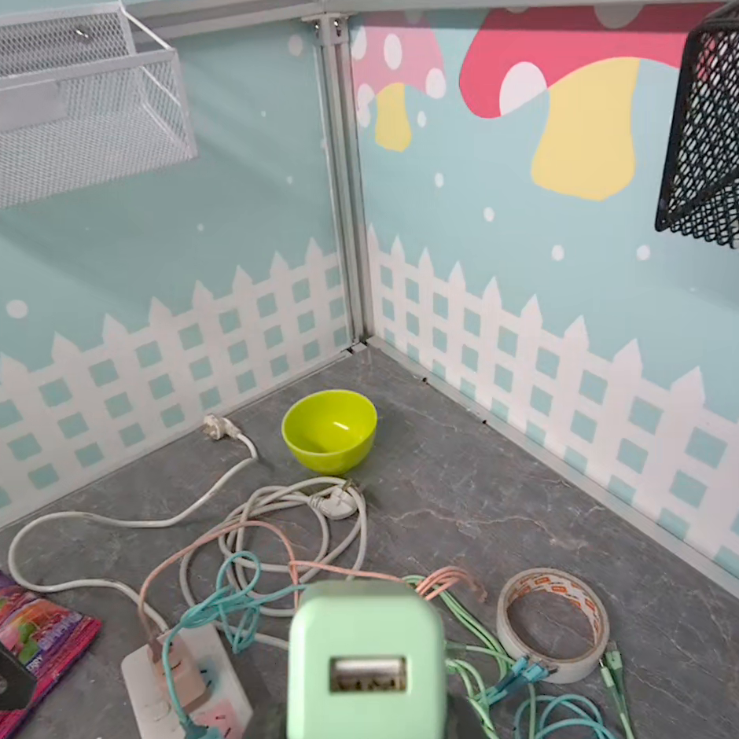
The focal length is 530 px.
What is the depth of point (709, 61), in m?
0.219
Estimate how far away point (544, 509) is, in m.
0.568
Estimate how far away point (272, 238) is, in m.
0.734
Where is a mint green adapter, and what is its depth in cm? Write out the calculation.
Pixel: (366, 720)
Endpoints: (287, 735), (445, 735)
Size in pixels = 445 − 287 = 158 px
Physical size ≈ 2.5 cm
Distance = focal length × physical size / size in pixels = 530 × 2.5 / 158 = 8.4 cm
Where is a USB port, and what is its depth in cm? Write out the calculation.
Pixel: (356, 674)
Endpoints: (329, 674), (406, 674)
Size in pixels = 406 − 329 = 77 px
Physical size ≈ 1.2 cm
Distance = focal length × physical size / size in pixels = 530 × 1.2 / 77 = 8.3 cm
